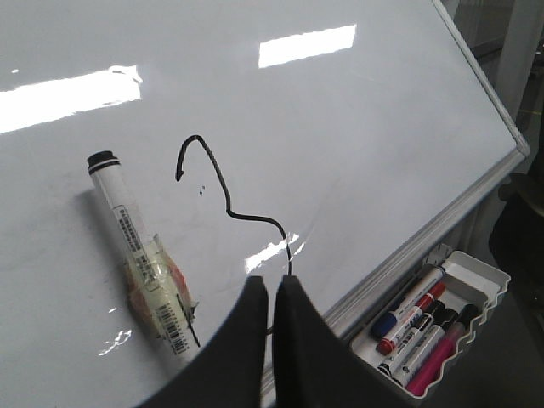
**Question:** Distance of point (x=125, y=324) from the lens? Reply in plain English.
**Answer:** In this image, the depth of point (x=125, y=324) is roughly 200 mm.

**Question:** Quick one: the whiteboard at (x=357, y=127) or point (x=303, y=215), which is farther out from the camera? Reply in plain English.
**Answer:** Of point (x=303, y=215) and the whiteboard at (x=357, y=127), the one sitting further away is the whiteboard at (x=357, y=127).

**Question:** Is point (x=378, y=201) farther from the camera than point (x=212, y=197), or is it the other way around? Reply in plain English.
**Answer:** Between point (x=378, y=201) and point (x=212, y=197), the one lying at greater depth is point (x=378, y=201).

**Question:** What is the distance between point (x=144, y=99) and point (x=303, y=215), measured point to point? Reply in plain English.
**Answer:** The distance separating point (x=144, y=99) and point (x=303, y=215) is roughly 127 mm.

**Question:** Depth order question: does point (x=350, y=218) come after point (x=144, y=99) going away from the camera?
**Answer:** Yes

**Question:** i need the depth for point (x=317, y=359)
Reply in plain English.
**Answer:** In camera coordinates, point (x=317, y=359) has a depth of 75 mm.

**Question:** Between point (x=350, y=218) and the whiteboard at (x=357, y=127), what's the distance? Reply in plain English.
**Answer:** The segment joining point (x=350, y=218) and the whiteboard at (x=357, y=127) has a length of 88 mm.

